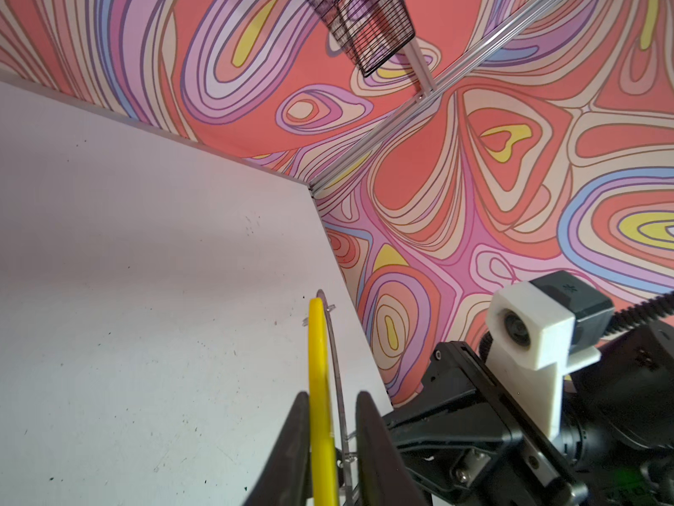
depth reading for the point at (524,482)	165 mm.
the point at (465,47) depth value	719 mm.
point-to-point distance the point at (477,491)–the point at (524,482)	29 mm.
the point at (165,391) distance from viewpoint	370 mm.
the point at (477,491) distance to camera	179 mm.
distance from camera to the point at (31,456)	264 mm.
